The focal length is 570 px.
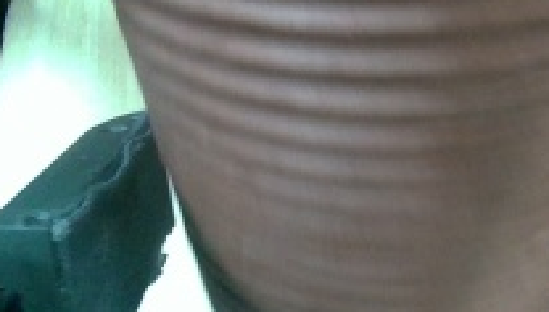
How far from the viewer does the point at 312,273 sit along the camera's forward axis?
7.4 cm

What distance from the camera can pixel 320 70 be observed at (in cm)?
5.5

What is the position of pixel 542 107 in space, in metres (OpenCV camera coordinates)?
(0.027, -0.005, 0.055)

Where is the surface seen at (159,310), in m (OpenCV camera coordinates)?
(-0.039, 0.053, 0.208)

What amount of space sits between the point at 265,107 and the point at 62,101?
24.5 centimetres

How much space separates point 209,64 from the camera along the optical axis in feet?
0.202

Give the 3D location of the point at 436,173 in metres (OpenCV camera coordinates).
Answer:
(0.017, 0.002, 0.059)

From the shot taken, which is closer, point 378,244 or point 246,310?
point 378,244

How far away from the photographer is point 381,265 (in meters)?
0.070

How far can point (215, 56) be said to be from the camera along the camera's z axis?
0.198ft

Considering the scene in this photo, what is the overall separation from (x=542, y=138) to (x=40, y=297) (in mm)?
58

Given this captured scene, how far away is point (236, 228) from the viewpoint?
0.076 m

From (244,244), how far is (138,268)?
0.71 inches

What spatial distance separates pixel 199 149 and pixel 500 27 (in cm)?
4.0

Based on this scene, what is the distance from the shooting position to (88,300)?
0.239 feet

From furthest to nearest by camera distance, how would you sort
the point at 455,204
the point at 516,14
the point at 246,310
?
the point at 246,310 > the point at 455,204 > the point at 516,14

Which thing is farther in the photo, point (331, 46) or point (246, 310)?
point (246, 310)

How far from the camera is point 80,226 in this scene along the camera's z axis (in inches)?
2.75

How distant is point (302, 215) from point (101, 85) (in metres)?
0.235

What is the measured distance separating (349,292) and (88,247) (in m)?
0.032

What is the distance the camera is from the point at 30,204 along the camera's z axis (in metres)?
0.071

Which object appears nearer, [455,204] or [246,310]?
[455,204]

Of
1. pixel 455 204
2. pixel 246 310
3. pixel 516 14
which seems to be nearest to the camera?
pixel 516 14
